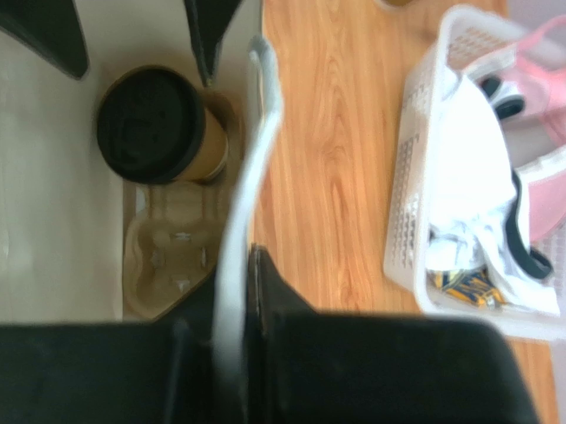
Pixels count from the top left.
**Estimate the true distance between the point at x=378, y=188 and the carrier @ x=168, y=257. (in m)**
~0.281 m

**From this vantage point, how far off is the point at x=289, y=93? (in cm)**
~46.2 cm

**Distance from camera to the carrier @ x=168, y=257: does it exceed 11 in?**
yes

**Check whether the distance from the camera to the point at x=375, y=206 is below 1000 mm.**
yes

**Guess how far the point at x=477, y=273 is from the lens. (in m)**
~0.498 m

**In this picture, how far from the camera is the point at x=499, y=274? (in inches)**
~18.4 in

